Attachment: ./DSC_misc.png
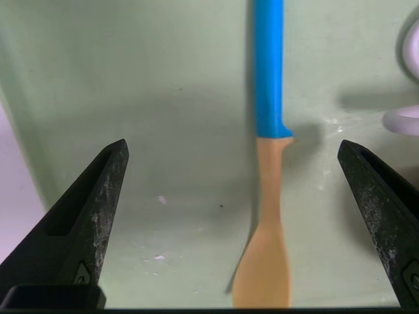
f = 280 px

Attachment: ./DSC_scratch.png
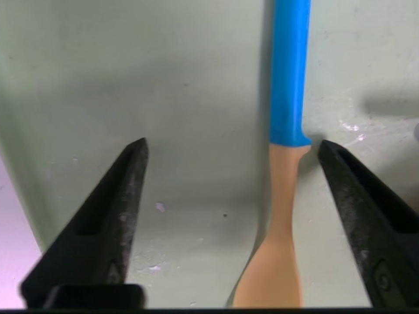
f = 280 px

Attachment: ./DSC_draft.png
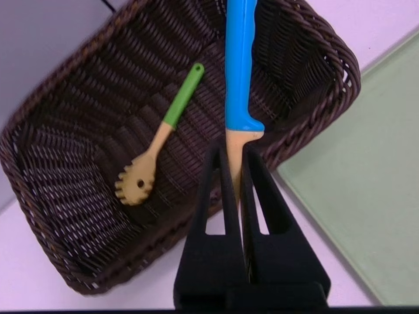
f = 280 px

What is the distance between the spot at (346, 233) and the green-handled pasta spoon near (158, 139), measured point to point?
21.8 cm.
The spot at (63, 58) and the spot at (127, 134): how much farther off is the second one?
8.0 cm.
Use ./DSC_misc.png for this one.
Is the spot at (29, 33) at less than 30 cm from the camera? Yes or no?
Yes.
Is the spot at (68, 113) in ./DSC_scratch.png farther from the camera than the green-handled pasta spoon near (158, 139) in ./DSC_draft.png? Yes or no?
No.
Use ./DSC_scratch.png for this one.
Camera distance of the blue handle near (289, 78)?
11.0 cm.
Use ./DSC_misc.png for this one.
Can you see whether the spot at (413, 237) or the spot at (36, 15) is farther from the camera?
The spot at (36, 15).
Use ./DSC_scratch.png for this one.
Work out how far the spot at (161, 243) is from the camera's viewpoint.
14.3 cm.
